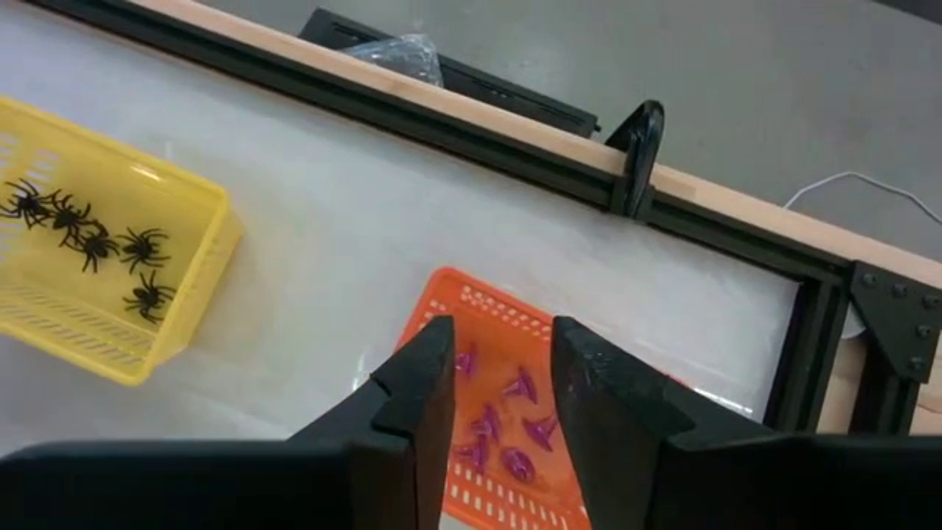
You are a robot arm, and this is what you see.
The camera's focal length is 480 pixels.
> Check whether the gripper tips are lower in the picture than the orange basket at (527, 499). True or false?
False.
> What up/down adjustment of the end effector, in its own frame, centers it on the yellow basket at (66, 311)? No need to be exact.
The TCP, moving up or down in gripper coordinates to center on the yellow basket at (66, 311), needs to go 7 cm down.
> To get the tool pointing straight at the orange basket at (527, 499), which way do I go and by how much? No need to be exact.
Translate 3 cm to the right and 18 cm down.
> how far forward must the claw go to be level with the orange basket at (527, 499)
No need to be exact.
13 cm forward.
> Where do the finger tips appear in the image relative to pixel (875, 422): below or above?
The finger tips appear above pixel (875, 422) in the image.
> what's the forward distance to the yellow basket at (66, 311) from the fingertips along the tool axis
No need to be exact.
Roughly 16 cm ahead of the tips.
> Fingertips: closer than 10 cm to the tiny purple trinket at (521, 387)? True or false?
False
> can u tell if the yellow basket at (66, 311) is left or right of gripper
Left, as far as I can tell.
